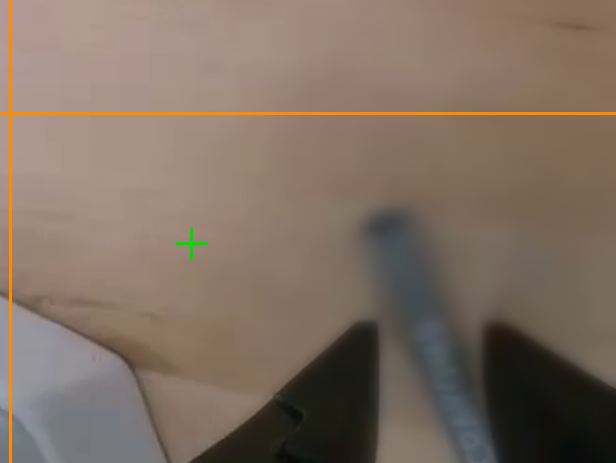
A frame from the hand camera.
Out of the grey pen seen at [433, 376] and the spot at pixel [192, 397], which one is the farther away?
I think the spot at pixel [192, 397].
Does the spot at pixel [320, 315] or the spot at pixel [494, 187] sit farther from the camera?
It's the spot at pixel [320, 315].
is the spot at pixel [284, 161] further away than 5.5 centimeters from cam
yes
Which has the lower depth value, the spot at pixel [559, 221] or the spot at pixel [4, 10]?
The spot at pixel [559, 221] is in front.
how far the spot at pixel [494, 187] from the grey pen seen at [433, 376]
That's roughly 3.7 centimeters.
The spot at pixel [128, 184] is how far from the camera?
Depth: 11.7 centimeters.
